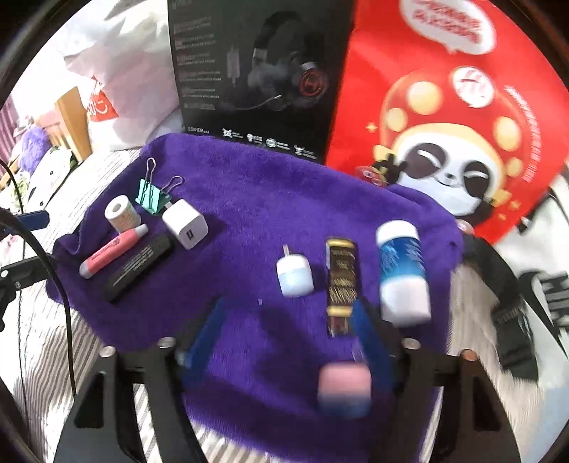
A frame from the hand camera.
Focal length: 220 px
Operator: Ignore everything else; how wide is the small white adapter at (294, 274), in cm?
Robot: 2.3
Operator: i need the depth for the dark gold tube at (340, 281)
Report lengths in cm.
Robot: 15.3
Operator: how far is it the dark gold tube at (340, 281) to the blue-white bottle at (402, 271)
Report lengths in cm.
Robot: 4.5
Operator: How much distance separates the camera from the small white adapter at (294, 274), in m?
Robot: 0.144
